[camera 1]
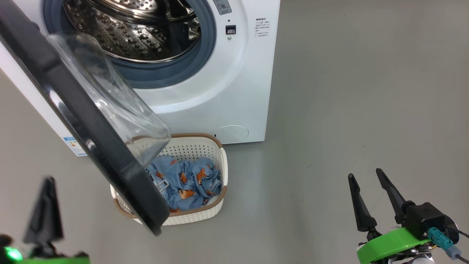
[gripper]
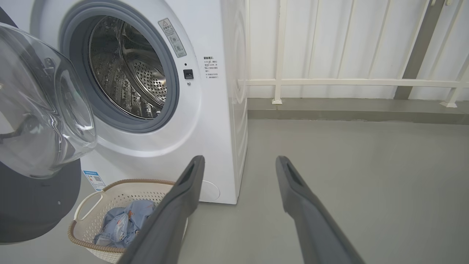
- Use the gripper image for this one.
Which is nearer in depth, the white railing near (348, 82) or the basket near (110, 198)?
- the basket
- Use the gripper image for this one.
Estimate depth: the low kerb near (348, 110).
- 109.2 centimetres
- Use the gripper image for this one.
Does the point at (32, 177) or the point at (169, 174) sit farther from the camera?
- the point at (169, 174)
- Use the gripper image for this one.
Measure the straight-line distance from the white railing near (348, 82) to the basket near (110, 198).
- 133.8 centimetres
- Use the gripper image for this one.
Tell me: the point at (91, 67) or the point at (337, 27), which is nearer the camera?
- the point at (91, 67)
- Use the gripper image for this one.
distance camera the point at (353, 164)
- 76.7 centimetres
